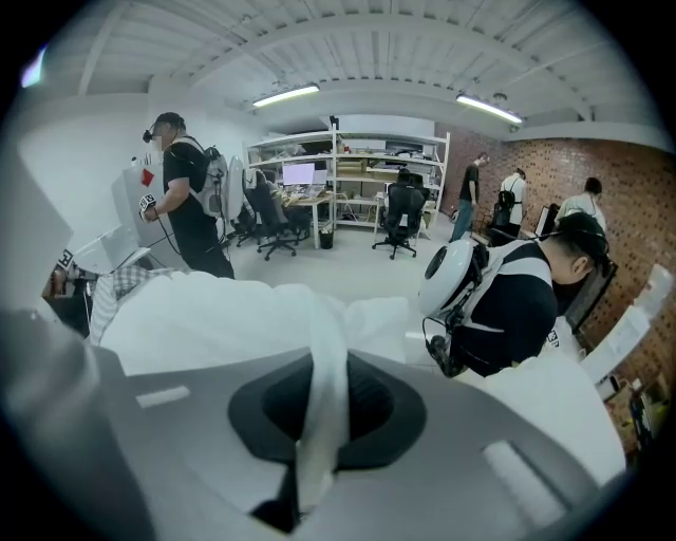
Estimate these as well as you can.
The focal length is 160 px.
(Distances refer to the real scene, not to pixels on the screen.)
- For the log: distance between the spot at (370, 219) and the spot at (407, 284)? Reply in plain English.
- Measured point to point, the spot at (370, 219) and the spot at (407, 284) are 1.49 m apart.
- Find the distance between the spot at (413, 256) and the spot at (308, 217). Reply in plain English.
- The segment joining the spot at (413, 256) and the spot at (308, 217) has a length of 1.50 m.
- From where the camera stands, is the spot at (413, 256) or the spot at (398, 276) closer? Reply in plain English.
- Between the spot at (413, 256) and the spot at (398, 276), the one that comes first in depth is the spot at (398, 276).
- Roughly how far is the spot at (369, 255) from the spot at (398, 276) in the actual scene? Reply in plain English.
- distance from the spot at (369, 255) to the spot at (398, 276) is roughly 0.50 m
